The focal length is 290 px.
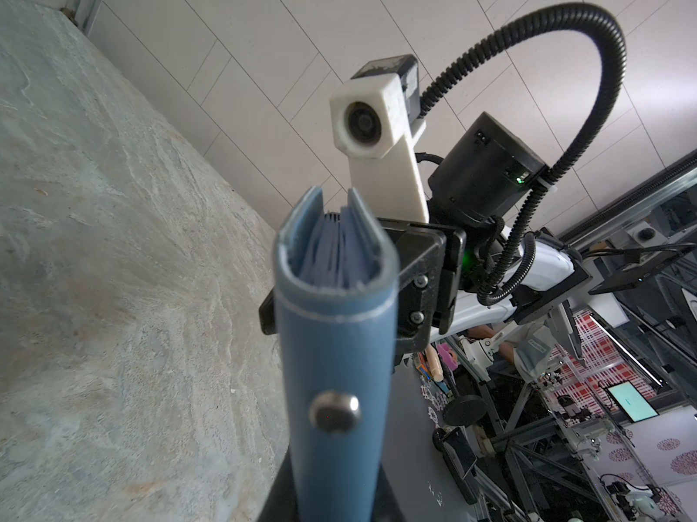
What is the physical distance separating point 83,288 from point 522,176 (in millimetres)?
415

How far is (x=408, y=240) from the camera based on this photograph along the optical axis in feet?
0.54

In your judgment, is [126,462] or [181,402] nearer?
[126,462]

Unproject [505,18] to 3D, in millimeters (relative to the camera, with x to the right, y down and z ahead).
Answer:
(277, -403, 566)

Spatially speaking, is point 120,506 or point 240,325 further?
point 240,325

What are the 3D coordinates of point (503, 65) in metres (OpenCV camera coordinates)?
(0.290, -0.342, 0.592)

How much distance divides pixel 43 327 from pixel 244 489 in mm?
247

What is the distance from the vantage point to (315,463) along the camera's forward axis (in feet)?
0.16

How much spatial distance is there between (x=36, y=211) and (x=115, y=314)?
0.14 metres

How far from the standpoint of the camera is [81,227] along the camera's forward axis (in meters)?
0.33

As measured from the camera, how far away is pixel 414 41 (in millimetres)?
585

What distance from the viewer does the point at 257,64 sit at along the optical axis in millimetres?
612

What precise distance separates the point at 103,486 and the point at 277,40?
69.5 cm

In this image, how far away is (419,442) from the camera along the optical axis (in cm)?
62.3

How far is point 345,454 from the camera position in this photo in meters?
0.05

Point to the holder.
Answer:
[334, 353]

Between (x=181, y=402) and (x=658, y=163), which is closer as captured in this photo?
(x=181, y=402)

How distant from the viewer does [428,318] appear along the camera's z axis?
17.6 centimetres
